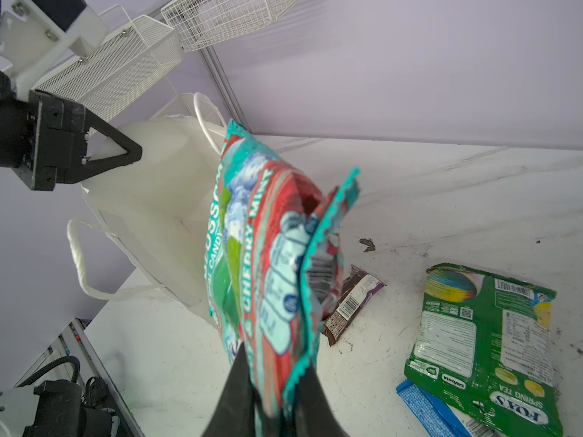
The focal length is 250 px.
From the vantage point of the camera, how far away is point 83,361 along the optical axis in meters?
0.503

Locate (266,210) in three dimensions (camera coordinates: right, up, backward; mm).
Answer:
(-8, 2, -78)

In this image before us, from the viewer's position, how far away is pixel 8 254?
46.0 centimetres

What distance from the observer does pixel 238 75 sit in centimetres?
73.0

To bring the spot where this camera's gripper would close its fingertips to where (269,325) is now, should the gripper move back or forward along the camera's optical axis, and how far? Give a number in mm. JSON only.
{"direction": "back", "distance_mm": 28}

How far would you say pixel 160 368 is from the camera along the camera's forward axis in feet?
1.440

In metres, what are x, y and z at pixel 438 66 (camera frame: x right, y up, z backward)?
(0.269, 0.264, -0.475)

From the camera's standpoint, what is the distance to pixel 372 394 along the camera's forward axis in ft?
1.100

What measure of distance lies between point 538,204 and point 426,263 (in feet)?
0.620

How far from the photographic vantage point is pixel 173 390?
1.343 ft

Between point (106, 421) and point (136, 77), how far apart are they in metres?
0.573

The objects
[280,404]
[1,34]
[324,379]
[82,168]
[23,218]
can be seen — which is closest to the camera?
[280,404]

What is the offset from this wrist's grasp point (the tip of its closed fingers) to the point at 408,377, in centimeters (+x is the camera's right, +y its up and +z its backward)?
(15.0, -13.3, -22.3)

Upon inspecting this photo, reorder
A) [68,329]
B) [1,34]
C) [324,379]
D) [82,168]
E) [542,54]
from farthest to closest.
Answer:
[68,329], [542,54], [324,379], [82,168], [1,34]

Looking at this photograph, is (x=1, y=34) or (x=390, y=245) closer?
(x=1, y=34)

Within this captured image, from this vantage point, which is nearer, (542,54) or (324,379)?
(324,379)

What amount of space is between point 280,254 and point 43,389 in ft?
1.517

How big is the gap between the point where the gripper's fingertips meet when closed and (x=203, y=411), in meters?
0.387

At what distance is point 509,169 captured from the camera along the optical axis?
0.468 m

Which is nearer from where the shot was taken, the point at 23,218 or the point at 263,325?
the point at 263,325

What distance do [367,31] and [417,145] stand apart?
0.800 ft

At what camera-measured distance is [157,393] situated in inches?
16.28

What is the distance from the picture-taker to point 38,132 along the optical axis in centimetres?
16.6

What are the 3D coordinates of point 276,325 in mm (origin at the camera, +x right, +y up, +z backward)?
(-4, -27, -67)

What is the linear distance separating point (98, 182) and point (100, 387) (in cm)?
39.8

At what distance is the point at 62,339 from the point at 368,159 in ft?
2.769

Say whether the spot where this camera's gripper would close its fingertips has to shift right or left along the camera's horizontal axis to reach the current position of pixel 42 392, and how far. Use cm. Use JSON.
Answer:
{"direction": "left", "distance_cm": 32.8}
